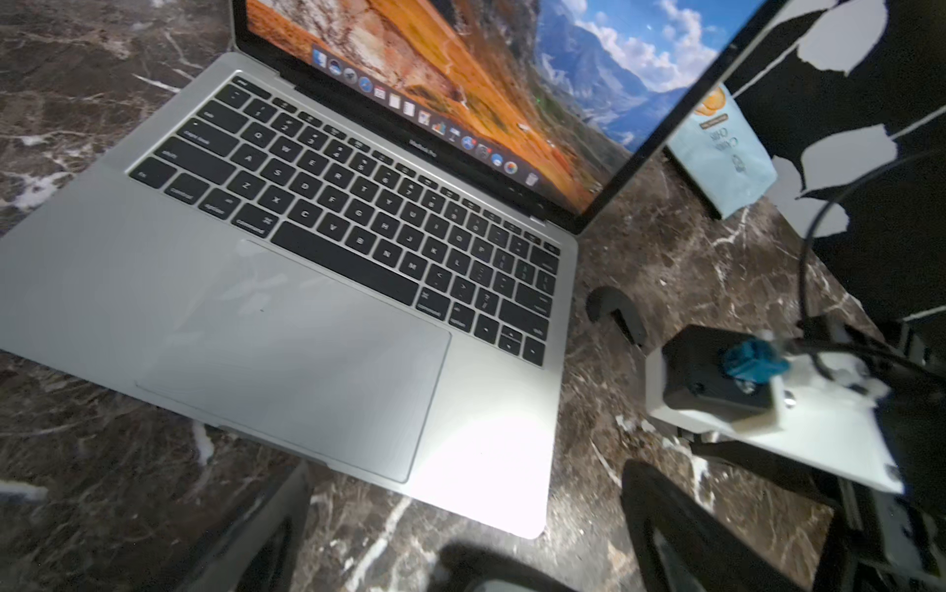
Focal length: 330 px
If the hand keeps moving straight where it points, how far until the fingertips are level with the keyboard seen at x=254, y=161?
16.6 centimeters

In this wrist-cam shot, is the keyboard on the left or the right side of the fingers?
Left

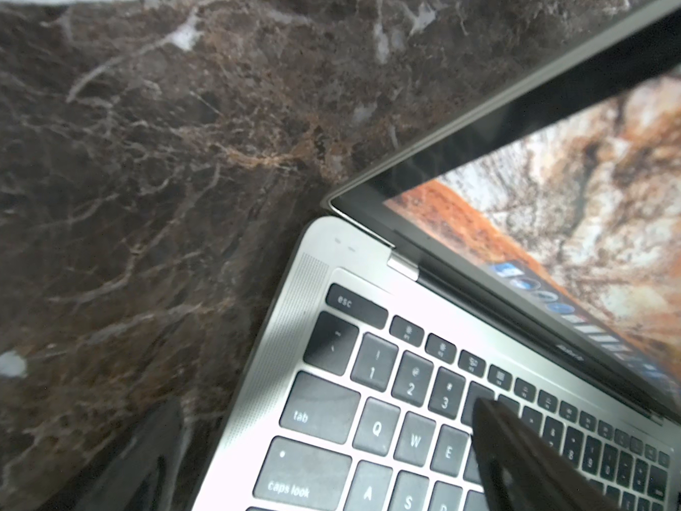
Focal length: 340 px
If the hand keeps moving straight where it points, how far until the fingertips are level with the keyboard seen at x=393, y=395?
2.0 centimeters

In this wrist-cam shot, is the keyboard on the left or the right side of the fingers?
Right

